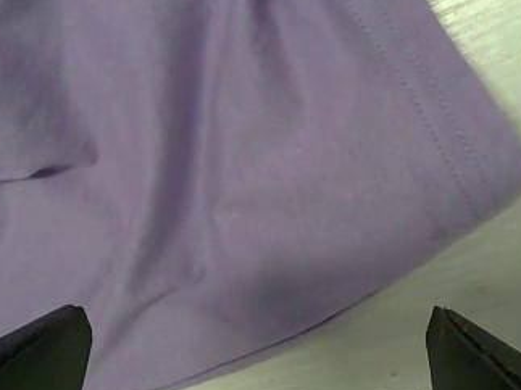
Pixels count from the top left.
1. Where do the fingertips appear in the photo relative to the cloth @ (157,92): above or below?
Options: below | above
below
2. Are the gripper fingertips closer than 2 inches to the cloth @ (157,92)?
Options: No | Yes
No
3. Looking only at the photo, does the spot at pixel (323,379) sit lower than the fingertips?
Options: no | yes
yes
